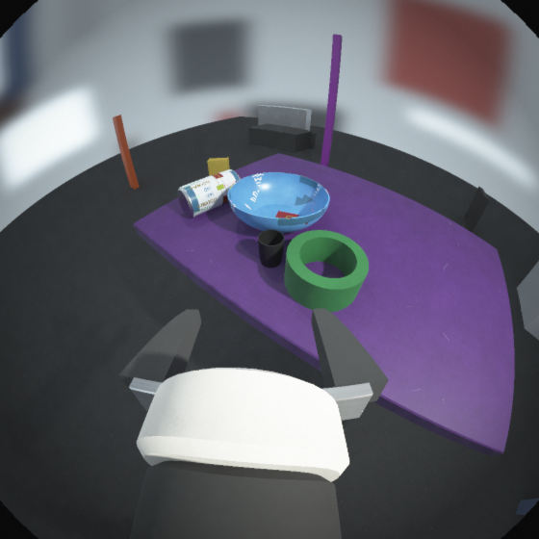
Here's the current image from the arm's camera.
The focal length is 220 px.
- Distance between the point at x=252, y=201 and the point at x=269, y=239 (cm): 13.7
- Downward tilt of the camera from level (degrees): 47
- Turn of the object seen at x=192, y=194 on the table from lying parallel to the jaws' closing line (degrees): 41
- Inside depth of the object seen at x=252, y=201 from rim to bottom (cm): 5.5
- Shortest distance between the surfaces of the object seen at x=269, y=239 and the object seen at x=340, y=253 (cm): 1.0
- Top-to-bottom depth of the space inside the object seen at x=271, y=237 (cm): 4.2
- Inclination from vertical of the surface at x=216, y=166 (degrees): 1
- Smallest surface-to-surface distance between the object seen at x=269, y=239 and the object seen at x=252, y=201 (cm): 0.7
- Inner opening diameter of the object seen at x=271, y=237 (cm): 3.4
